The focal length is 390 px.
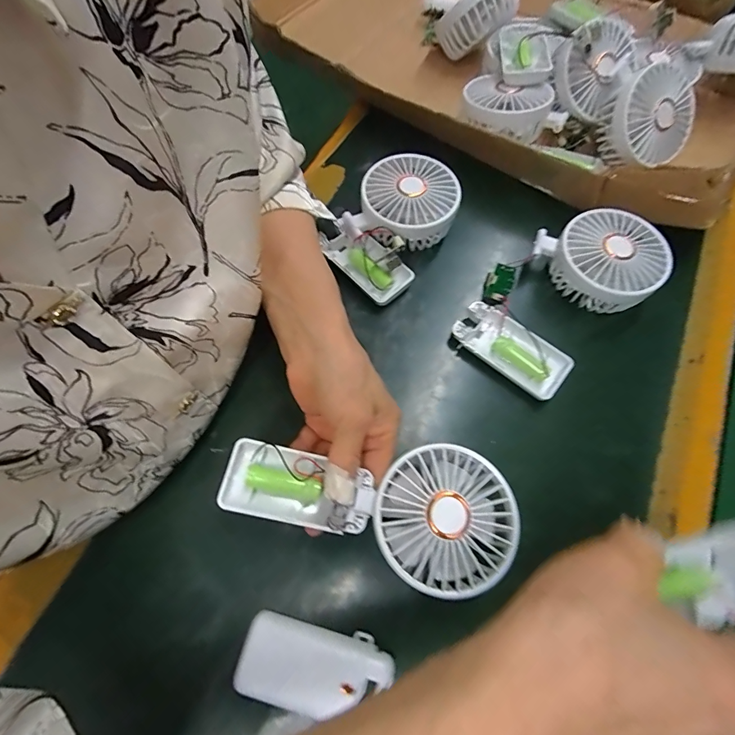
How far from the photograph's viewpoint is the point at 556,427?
1.045 feet

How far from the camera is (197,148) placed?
0.675 ft

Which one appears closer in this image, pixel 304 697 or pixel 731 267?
pixel 304 697

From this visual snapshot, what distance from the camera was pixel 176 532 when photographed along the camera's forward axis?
28.6cm

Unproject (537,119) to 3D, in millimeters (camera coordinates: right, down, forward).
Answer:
(169, -245, 391)

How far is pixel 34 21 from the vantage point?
140mm

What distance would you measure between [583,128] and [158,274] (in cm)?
43.6

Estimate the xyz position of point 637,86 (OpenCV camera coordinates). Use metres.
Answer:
(0.245, -0.254, 0.358)

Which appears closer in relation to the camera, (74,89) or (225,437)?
(74,89)

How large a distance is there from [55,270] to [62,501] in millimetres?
124

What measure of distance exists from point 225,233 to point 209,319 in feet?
0.172

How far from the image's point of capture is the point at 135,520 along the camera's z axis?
11.24 inches

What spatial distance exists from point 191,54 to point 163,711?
0.357 metres

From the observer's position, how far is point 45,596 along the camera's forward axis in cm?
26.9

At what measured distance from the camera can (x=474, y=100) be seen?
0.390m

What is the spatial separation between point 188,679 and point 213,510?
0.327ft

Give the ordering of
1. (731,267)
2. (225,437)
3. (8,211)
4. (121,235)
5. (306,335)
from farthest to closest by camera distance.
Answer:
1. (731,267)
2. (225,437)
3. (306,335)
4. (121,235)
5. (8,211)

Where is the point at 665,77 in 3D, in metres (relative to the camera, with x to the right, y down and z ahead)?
(0.277, -0.269, 0.367)

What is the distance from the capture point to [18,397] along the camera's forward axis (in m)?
0.171

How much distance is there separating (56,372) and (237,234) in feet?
0.387

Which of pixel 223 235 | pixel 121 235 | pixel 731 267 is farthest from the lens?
pixel 731 267

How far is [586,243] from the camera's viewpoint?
13.11 inches

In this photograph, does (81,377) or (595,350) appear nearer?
(81,377)
